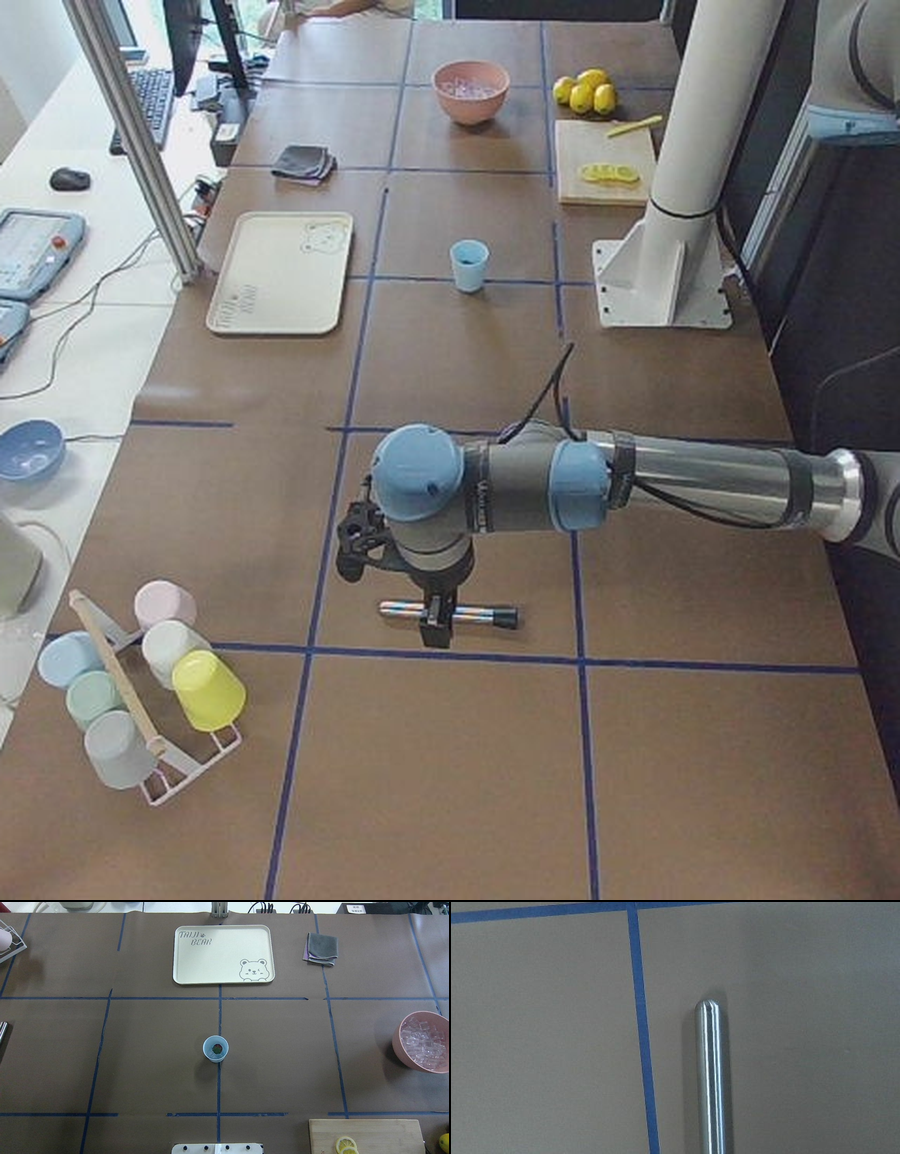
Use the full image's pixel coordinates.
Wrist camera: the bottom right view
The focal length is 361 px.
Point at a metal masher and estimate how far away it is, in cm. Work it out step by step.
Pixel: (712, 1109)
Endpoints: (700, 1109), (726, 1109)
Span in pixels = 726 - 700 = 26 px
Actual span ~ 2.6 cm
Depth = focal length * actual span / span in pixels = 361 * 2.6 / 26 = 36.1 cm
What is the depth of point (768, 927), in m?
0.352
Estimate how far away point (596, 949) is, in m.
0.344
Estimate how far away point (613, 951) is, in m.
0.345
